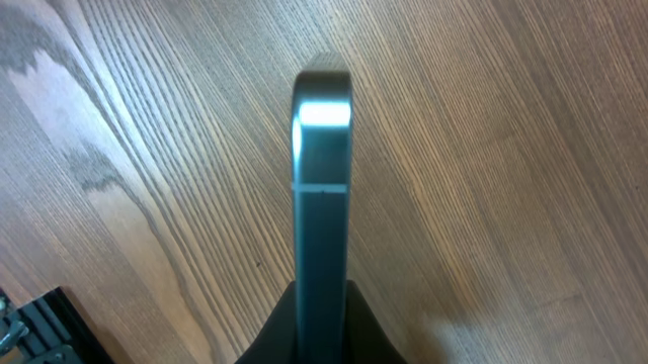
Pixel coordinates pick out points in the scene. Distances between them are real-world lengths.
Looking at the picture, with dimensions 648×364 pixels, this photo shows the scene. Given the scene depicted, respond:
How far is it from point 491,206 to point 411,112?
0.111 m

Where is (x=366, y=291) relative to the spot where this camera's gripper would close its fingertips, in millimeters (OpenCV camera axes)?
(40, 70, 218)

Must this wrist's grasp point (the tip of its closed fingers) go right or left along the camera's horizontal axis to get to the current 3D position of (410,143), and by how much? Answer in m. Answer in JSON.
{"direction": "right", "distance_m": 0.076}

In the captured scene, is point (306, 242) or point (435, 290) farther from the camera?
point (435, 290)

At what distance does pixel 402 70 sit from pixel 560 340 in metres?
0.296

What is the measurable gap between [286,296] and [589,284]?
0.343 metres

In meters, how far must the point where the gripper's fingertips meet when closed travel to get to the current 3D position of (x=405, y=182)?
0.213

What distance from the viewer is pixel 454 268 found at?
30.4cm

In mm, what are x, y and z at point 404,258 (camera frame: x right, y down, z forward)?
(74, 70, 305)

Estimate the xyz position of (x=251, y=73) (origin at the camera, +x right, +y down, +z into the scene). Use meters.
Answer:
(-0.063, -0.095, 0.282)

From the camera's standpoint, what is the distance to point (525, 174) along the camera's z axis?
28.5 centimetres

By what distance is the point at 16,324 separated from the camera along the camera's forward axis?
32.0cm

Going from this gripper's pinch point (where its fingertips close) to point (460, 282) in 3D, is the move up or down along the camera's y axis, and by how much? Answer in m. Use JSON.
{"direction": "down", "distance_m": 0.059}

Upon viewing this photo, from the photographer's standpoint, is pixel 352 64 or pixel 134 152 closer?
pixel 352 64

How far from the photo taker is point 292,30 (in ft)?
0.899

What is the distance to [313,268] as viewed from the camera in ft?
0.209

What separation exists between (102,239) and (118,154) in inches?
3.47

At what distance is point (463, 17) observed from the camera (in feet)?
0.874

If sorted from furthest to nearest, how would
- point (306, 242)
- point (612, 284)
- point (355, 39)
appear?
1. point (612, 284)
2. point (355, 39)
3. point (306, 242)

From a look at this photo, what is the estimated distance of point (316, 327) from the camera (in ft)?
0.223

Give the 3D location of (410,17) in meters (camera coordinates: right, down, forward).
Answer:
(0.071, -0.137, 0.268)

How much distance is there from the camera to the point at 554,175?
0.284m

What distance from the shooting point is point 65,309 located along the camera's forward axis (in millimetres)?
329

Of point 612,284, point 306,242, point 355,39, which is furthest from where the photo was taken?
point 612,284

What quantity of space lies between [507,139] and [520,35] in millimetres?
84

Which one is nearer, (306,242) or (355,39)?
(306,242)

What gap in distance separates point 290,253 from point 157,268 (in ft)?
0.439
